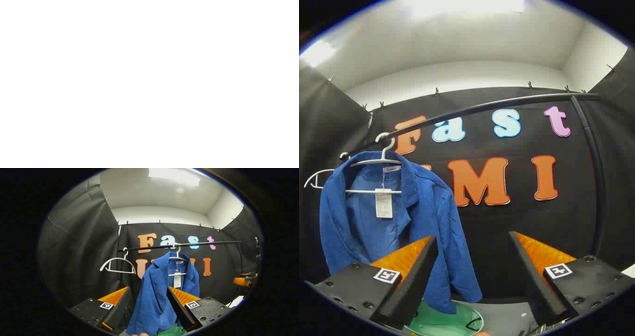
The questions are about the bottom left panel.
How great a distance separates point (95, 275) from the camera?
51.1 centimetres

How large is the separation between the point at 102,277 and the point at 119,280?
27.3cm

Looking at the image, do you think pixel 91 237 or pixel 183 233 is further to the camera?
pixel 183 233

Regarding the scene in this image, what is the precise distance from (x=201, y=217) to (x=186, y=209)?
733 millimetres

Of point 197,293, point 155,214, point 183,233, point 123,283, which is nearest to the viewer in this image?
point 197,293

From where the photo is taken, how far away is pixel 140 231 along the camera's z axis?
109.9cm

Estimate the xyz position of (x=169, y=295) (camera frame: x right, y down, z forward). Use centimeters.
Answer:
(3.9, 9.3, 12.0)

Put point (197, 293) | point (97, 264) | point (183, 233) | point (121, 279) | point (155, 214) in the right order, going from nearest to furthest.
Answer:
point (197, 293)
point (121, 279)
point (97, 264)
point (183, 233)
point (155, 214)

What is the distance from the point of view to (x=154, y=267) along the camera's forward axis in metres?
0.282

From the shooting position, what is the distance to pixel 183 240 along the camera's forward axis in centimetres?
97.6

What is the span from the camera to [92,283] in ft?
1.491

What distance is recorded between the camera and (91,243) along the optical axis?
1.578 feet

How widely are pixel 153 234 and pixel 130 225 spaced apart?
18.63 inches

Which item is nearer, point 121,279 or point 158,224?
point 121,279

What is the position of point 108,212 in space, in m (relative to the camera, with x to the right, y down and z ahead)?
(-0.501, -0.577, 0.692)

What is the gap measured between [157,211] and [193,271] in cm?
253.3

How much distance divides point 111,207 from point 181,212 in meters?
2.780

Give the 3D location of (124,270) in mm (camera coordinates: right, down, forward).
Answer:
(-328, 254, 916)

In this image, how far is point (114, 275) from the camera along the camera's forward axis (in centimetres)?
81.0

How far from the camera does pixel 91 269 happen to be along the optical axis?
1.567 ft

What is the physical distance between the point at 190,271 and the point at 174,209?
2811 millimetres

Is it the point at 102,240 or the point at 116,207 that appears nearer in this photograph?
the point at 102,240

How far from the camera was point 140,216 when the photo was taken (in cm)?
213.7
